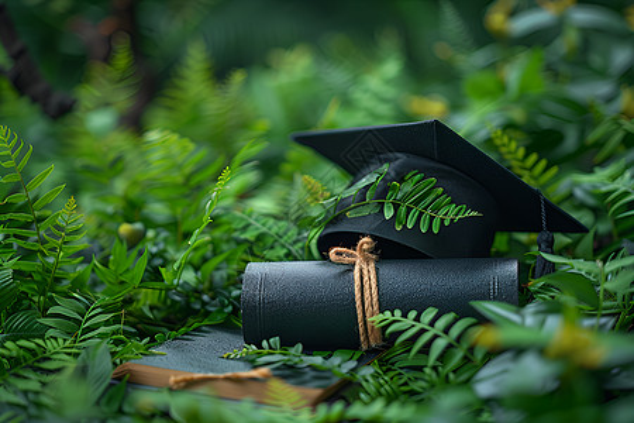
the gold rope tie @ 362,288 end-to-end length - 3.7 inches
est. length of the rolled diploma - 9.8 inches
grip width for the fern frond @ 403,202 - 2.1 inches
